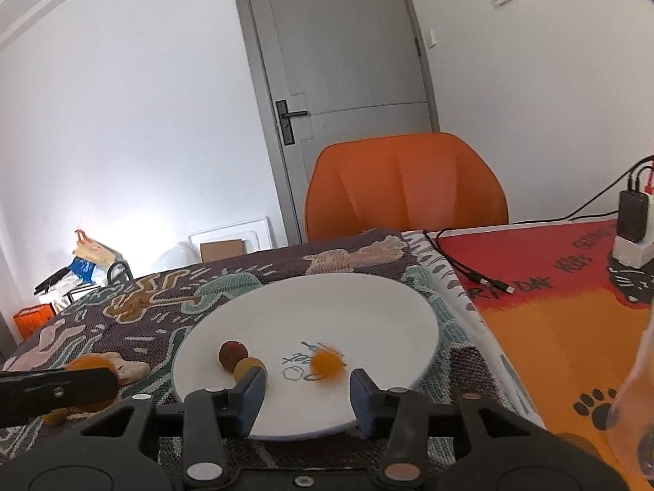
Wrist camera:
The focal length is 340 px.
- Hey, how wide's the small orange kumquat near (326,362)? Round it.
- 3 centimeters
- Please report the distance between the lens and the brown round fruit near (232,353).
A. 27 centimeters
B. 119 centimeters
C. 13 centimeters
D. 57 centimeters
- A. 27 centimeters
